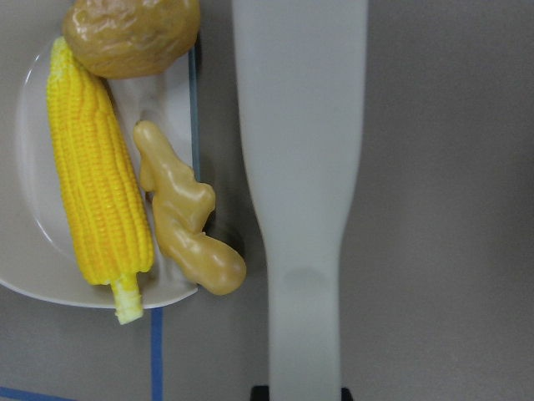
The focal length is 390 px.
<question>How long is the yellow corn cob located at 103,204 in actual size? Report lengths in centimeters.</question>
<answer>20.1 centimeters.</answer>
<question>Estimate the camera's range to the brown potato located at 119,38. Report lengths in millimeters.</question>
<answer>236 millimeters.</answer>
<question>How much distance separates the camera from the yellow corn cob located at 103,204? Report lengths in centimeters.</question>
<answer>25.7 centimeters.</answer>
